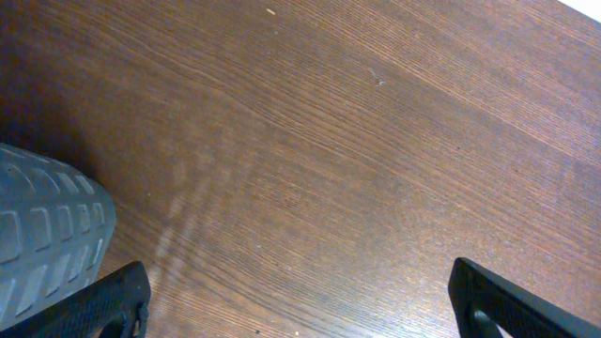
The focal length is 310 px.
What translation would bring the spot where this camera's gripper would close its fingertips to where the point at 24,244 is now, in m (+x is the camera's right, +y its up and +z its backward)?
(-0.136, -0.003, -0.054)

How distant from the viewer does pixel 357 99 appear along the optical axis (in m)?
0.299

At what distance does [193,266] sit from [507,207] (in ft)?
1.038

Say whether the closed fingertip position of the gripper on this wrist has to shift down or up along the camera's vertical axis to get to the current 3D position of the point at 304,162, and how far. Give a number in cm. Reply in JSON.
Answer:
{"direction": "up", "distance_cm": 4.0}

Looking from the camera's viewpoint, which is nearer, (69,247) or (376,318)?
(69,247)

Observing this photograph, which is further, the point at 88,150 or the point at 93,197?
the point at 88,150

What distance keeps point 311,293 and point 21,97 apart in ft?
1.045

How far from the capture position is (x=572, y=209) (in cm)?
31.7

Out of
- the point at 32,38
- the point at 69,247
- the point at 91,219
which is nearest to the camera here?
the point at 69,247

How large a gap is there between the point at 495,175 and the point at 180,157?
1.024ft

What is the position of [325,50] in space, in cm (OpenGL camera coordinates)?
(2.4, 11.7, -29.7)

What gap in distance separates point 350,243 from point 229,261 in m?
0.116

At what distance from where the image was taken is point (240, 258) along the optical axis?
28.5 cm

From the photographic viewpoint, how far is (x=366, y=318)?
29.4 centimetres

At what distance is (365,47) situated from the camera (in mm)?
301

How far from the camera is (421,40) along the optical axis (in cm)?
30.7

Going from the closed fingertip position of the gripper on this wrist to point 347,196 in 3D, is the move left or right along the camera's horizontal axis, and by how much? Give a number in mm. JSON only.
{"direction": "right", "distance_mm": 46}

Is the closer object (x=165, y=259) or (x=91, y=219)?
(x=91, y=219)

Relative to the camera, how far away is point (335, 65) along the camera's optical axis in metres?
0.298

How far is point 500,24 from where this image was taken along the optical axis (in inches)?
12.41

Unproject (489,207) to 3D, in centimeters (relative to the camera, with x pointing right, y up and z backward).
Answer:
(19.2, -3.9, -30.9)

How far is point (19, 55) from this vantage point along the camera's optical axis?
0.889 feet

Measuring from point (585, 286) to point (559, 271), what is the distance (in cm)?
3.3

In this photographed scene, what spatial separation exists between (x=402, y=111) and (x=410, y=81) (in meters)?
0.032

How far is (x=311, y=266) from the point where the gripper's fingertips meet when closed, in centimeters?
20.4

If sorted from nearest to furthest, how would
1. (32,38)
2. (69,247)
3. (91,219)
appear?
(69,247) < (91,219) < (32,38)

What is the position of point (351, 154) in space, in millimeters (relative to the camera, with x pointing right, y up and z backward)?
(49, 15, -297)
